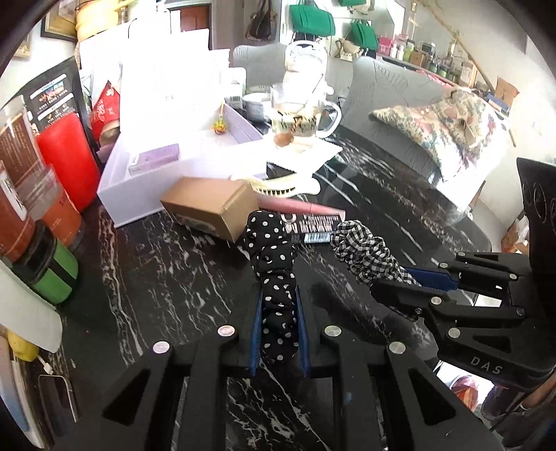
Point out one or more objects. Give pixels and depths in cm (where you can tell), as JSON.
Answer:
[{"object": "red canister", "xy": [68, 160]}, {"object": "open white box", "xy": [146, 173], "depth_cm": 20.1}, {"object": "brown cardboard box", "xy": [212, 205], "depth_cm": 16.6}, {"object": "black polka-dot scrunchie", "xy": [273, 257], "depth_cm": 12.3}, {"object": "black printed box", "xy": [313, 226], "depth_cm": 21.0}, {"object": "floral cushion", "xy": [448, 128]}]

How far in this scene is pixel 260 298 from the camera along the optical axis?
0.105 metres

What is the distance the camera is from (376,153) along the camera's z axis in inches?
14.56

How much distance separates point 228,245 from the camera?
0.215 m

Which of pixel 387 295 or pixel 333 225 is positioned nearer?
pixel 387 295

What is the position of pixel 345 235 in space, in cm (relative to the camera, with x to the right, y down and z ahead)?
(5.0, 0.0, 14.9)

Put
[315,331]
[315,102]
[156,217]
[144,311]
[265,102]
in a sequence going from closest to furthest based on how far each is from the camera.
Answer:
[315,331]
[144,311]
[156,217]
[315,102]
[265,102]

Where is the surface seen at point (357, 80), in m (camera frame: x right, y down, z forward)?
(0.260, -0.498, 0.519)

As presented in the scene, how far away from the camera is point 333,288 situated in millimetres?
189

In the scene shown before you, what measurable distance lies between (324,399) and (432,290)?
0.368ft

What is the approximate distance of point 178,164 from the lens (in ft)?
0.704

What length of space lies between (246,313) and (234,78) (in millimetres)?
586

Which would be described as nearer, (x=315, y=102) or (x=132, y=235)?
(x=132, y=235)

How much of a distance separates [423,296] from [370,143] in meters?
0.395

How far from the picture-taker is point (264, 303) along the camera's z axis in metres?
0.105

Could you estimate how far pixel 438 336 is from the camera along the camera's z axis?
77 millimetres

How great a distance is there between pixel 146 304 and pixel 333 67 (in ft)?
8.586

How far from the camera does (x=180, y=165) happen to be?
21.7 cm
